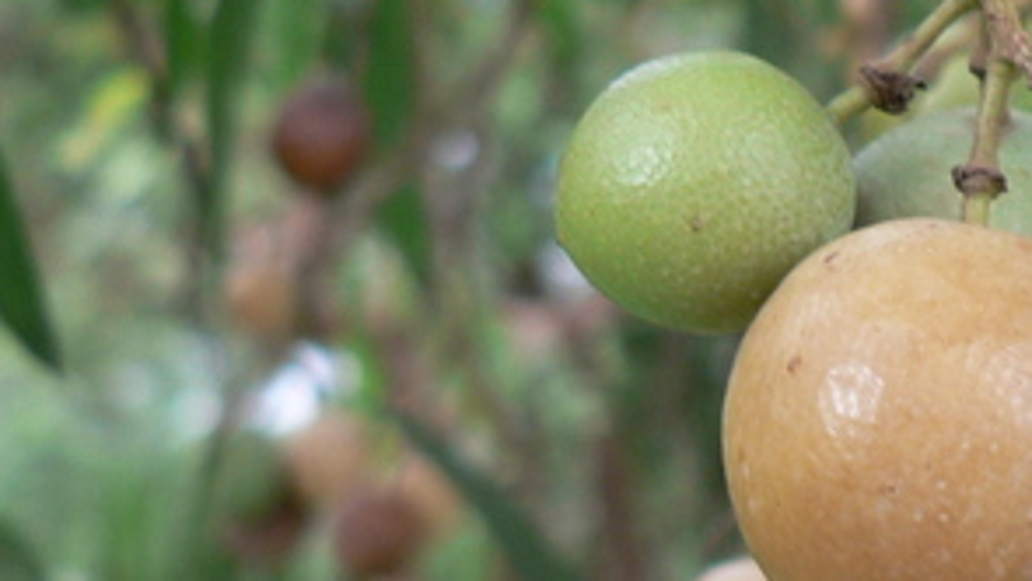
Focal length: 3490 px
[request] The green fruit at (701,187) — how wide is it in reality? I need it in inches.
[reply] 0.6 inches
